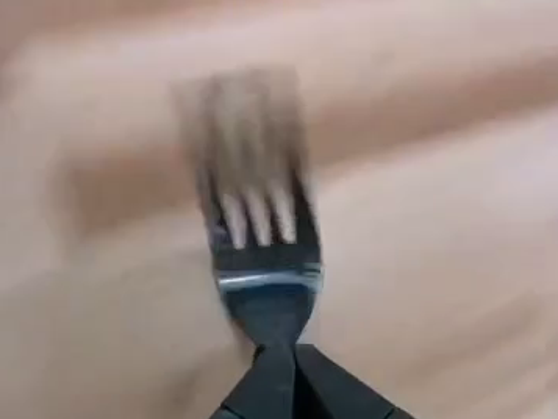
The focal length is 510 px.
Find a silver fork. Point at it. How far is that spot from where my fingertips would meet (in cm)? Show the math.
Where the fingertips would meet: pixel (295, 368), depth ≈ 11.0 cm
Silver fork: pixel (247, 144), depth ≈ 12.1 cm
Forward = object depth − fingertip depth = 12.1 − 11.0 = 1.1 cm
Right of the fingertips ≈ -1.0 cm
Down from the fingertips ≈ -5.1 cm
Distance = √(forward² + right² + down²) = √(1.1² + (-1.0)² + (-5.1)²) = 5.3 cm
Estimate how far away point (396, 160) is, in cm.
13.3
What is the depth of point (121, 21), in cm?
11.3
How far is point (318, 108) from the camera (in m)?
0.13
